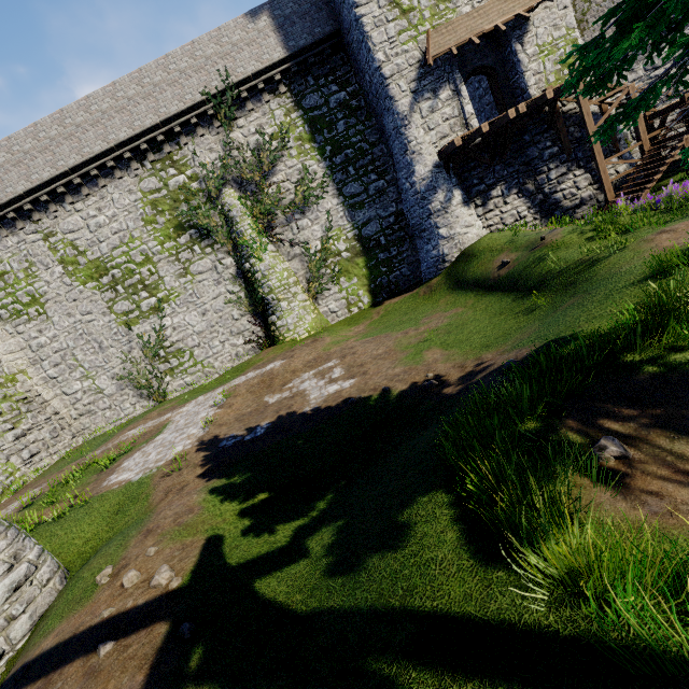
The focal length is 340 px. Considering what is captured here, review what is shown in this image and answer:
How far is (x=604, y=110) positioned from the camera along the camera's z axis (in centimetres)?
1722

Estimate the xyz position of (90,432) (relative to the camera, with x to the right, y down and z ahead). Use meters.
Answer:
(-15.78, 5.46, 21.44)

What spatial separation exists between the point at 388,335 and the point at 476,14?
50.9ft

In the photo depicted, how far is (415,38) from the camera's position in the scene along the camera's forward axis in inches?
636

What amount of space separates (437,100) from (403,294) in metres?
9.65

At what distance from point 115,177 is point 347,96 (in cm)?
1343

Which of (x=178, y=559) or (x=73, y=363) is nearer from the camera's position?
(x=178, y=559)

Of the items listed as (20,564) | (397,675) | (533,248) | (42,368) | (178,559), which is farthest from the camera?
(42,368)

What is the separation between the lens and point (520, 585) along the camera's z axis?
2646 millimetres

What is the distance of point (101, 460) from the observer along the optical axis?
1396cm

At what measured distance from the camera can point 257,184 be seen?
19516 mm

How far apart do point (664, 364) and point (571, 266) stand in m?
6.39

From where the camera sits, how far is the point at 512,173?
1811cm

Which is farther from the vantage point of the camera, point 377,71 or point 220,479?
point 377,71

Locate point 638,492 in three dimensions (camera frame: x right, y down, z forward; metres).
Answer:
(2.71, 1.36, 3.17)

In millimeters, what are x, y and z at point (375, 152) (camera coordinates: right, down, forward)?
(1760, -11026, 19766)

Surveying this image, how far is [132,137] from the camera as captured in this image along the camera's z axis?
709 inches

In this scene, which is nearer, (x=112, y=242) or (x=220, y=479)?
(x=220, y=479)

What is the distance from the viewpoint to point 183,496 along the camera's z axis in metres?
8.26

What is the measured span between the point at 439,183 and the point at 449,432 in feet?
50.7

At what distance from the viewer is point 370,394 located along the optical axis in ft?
32.0

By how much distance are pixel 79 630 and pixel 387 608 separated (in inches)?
203

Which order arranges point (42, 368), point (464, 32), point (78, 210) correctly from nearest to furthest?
1. point (464, 32)
2. point (78, 210)
3. point (42, 368)
